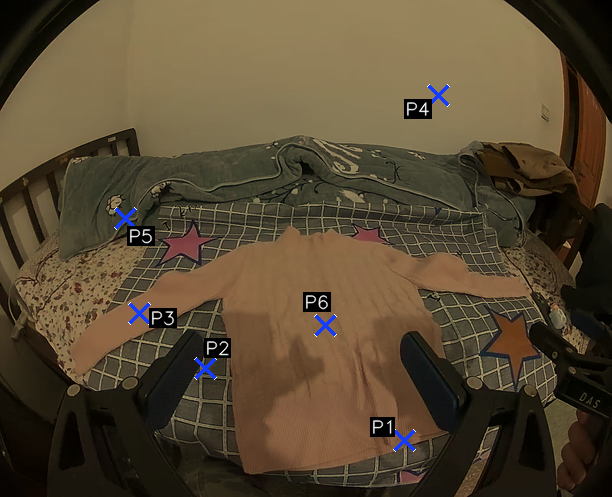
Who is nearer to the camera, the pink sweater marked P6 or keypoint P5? the pink sweater marked P6
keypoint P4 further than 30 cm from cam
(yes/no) yes
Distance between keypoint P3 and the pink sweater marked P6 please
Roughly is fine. About 34 cm.
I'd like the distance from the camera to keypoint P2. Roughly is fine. Estimated at 31 cm.
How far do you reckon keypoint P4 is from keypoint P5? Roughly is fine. Roughly 132 cm.
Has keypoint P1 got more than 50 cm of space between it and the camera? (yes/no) no
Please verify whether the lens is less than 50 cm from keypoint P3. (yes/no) yes
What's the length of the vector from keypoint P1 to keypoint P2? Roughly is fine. Straight line: 31 cm.
